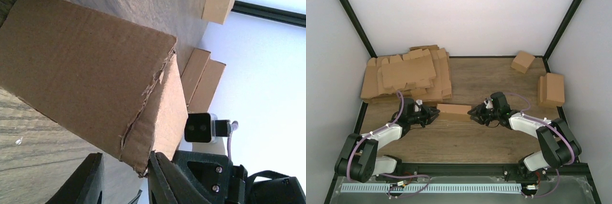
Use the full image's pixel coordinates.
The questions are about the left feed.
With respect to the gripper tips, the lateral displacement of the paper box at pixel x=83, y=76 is 1.9 cm to the left.
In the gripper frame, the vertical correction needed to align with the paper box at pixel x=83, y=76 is 3.2 cm up.
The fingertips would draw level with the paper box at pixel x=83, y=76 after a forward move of 2.2 cm.
